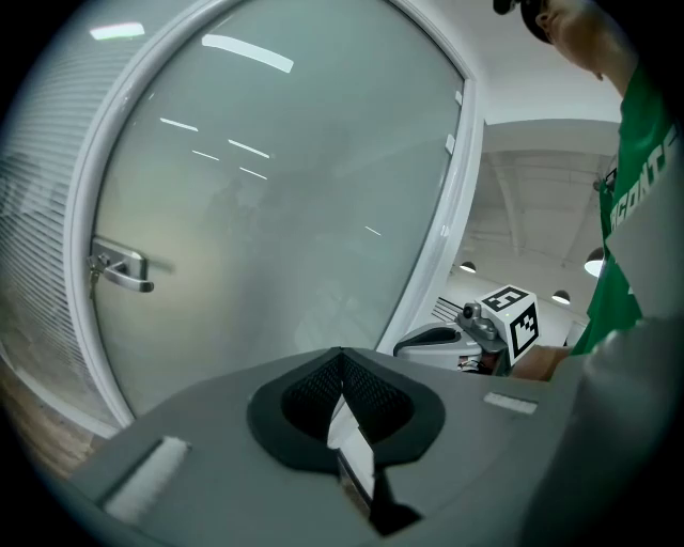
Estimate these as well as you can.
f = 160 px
<question>how far the surface at <215, 334> from the surface at <301, 305>
Measure in cm. Format: JSON</question>
<answer>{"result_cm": 21.3}</answer>
<question>Which is the closer of the two, the surface at <215, 334> or the surface at <359, 326>? Format: JSON</question>
<answer>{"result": "surface at <215, 334>"}</answer>
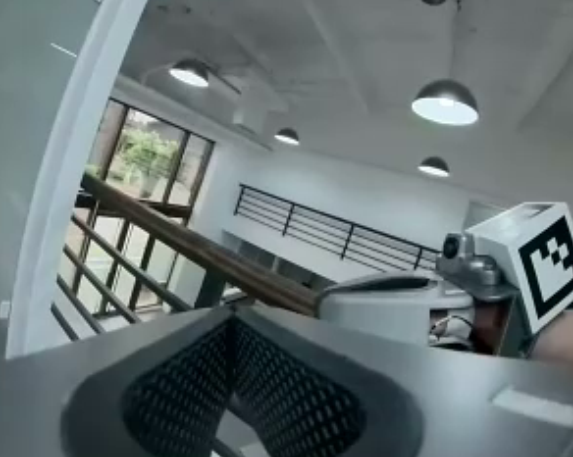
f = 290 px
<question>how far the surface at <367, 214> from the surface at <350, 271>
Measure in cm. Format: JSON</question>
<answer>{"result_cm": 118.6}</answer>
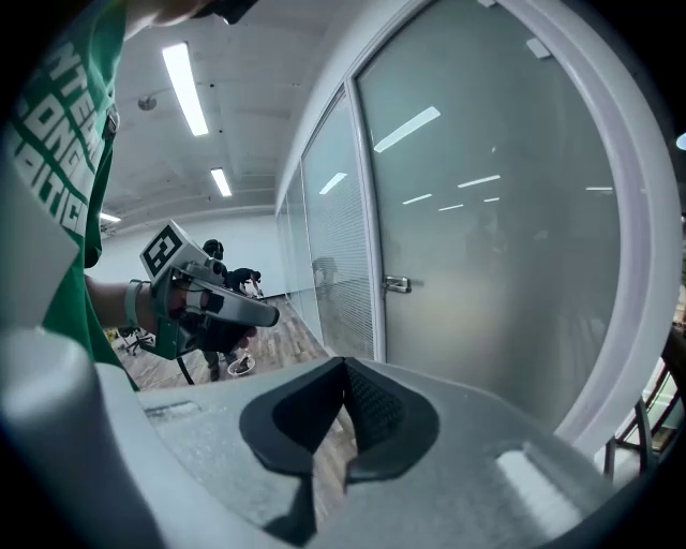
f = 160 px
<question>how far the surface at <225, 367> from the surface at <315, 341>
Measure in cm. Format: JSON</question>
<answer>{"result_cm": 118.2}</answer>
